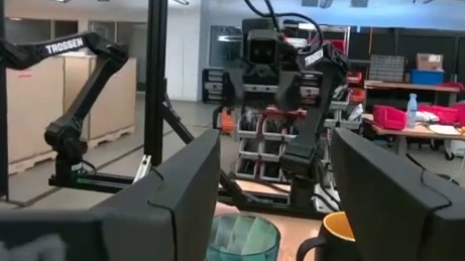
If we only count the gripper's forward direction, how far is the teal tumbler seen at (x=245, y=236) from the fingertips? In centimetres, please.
20.4 centimetres.
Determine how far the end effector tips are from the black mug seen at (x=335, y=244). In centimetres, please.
41.3 centimetres.
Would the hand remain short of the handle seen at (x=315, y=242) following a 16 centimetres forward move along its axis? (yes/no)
Yes.
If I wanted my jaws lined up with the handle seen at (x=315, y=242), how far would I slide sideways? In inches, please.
3.6 inches to the right.
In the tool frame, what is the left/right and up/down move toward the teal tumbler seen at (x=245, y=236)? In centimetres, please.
0.9 centimetres to the left / 24.7 centimetres down.
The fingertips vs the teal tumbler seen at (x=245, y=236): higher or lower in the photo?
Higher.
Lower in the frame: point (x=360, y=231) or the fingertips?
Point (x=360, y=231).
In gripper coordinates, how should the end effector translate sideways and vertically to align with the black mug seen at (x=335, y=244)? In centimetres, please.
11.6 centimetres to the right / 30.8 centimetres down.
